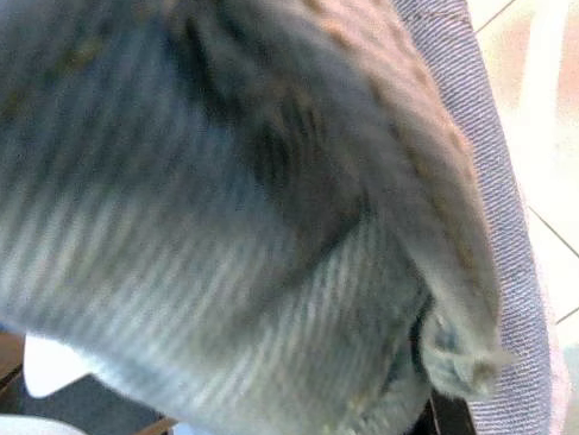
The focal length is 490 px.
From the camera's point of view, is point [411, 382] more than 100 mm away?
nope

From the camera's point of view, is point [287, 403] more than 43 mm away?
yep

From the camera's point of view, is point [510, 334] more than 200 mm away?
nope

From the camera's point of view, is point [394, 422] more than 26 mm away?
yep

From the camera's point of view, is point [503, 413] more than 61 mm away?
yep

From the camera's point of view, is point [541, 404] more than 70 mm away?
yep

